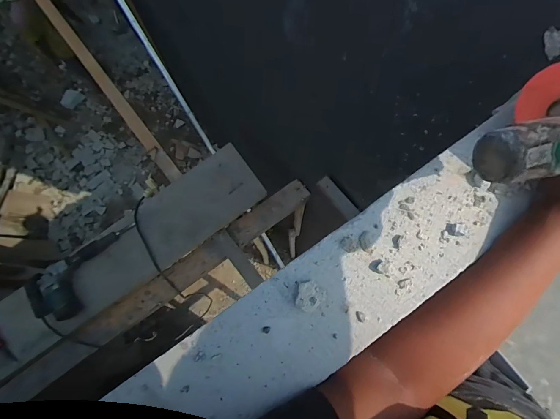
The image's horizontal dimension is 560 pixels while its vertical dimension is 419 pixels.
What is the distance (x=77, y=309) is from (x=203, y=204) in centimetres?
64.2

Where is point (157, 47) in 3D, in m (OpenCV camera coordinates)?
(-0.896, -1.190, 2.469)

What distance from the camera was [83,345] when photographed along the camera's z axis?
1364 millimetres

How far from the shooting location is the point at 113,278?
137.9cm

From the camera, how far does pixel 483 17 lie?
16.62 inches

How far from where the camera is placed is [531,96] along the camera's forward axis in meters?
0.282

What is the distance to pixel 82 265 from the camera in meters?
1.341

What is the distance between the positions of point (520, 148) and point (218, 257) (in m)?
1.367

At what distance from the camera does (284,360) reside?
0.978 feet

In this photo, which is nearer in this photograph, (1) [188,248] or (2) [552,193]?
(2) [552,193]

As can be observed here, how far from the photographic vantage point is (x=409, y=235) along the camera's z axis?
12.72 inches

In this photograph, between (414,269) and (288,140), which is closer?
(414,269)

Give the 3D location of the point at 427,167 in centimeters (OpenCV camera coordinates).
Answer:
(14.9, -4.3, 34.0)

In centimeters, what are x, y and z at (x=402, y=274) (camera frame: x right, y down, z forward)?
(11.5, 6.1, 31.5)

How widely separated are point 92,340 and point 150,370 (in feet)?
4.294

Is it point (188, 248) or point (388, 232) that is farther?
point (188, 248)

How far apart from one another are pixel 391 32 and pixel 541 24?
23.9cm

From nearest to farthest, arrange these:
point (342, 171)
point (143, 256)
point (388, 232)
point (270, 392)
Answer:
point (270, 392)
point (388, 232)
point (342, 171)
point (143, 256)

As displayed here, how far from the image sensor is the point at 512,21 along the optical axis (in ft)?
1.283

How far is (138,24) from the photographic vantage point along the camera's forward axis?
228.2 centimetres

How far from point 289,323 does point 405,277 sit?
116 millimetres

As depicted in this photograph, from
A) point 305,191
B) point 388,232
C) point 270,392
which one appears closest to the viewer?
point 270,392

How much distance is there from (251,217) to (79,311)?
78.3cm
